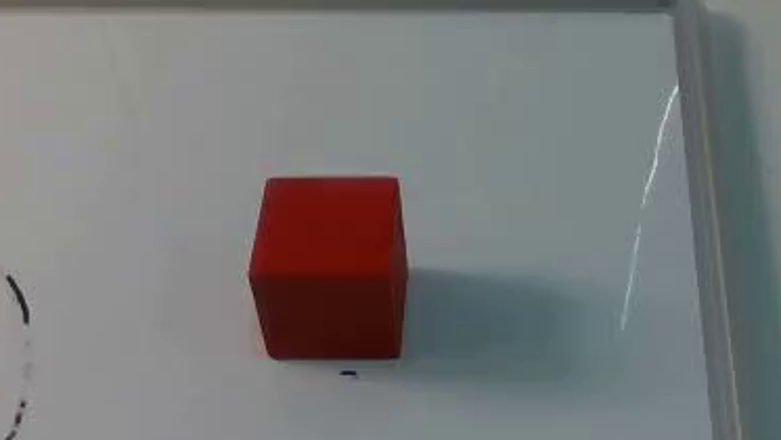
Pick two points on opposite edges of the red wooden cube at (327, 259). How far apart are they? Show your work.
Physical size ≈ 6.7 cm
Edge pixels: (327, 177), (327, 359)
Size in the image = 359 - 177 = 182 px
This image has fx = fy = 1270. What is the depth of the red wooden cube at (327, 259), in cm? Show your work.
Distance = focal length * physical size / size in the image = 1270 * 6.7 / 182 = 46.8 cm
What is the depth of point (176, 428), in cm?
45.9
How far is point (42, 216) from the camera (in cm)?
53.1
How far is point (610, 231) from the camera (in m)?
0.521
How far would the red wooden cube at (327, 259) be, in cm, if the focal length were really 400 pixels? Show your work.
Distance = focal length * physical size / size in the image = 400 * 6.7 / 182 = 14.7 cm
